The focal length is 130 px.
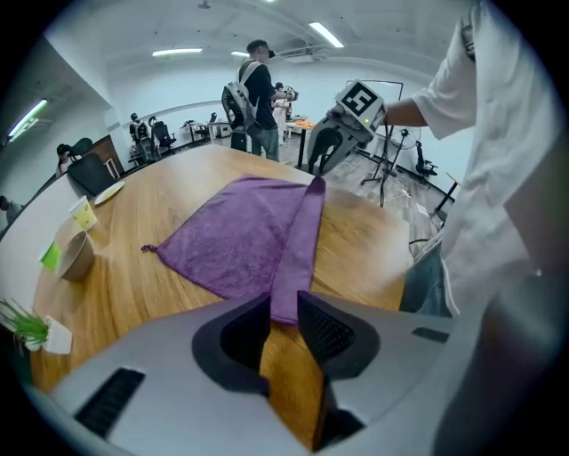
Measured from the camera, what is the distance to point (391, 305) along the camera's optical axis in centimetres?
13.4

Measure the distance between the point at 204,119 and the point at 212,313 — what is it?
18.079 feet

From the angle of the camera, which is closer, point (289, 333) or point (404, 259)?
point (289, 333)

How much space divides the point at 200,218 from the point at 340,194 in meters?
0.314

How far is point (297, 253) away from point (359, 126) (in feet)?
0.863

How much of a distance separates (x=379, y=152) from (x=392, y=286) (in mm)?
4602

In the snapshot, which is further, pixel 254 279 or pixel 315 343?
pixel 254 279

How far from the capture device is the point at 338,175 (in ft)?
7.209

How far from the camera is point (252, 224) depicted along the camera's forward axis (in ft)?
0.725

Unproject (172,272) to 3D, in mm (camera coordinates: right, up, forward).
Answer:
(-152, -63, 148)

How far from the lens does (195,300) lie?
0.130 m

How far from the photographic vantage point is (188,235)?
19.6cm

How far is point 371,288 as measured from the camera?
15.2 cm

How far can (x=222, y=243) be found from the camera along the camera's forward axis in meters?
0.190

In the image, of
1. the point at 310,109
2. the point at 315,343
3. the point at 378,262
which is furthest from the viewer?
the point at 310,109

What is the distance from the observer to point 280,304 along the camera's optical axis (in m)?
0.137

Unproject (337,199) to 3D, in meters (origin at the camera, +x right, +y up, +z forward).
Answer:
(0.128, 0.066, 0.299)

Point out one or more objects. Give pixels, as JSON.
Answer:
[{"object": "backpack", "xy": [237, 103]}]
